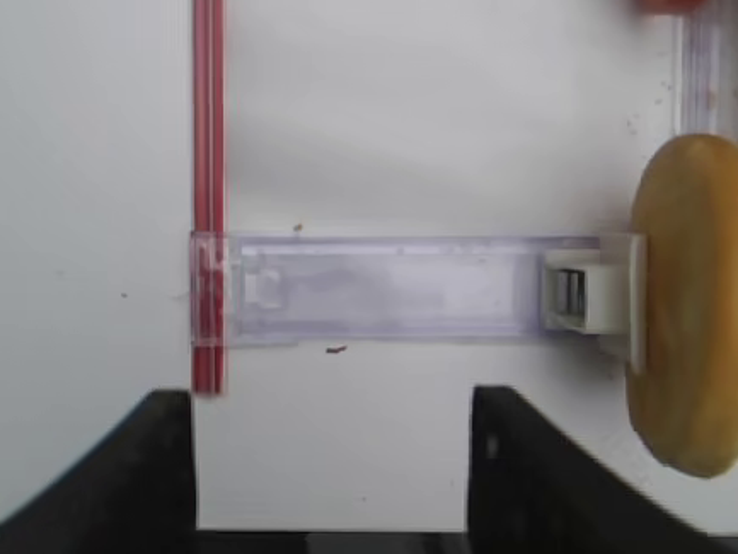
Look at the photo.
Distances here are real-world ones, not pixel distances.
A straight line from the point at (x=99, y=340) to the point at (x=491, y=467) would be 8 inches long.
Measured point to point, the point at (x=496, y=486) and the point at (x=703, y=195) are 5 inches apart.
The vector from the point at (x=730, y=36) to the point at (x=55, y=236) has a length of 9 inches.
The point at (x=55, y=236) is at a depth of 11 inches.
